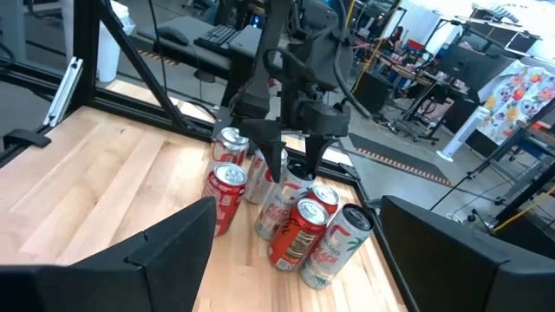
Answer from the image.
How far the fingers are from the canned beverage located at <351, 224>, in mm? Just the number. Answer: 325
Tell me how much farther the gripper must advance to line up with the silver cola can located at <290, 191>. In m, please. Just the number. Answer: 0.320
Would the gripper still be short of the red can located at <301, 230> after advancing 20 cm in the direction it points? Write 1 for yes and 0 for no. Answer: 1
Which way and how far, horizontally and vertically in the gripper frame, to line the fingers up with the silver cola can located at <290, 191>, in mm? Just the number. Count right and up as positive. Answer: (13, -157)
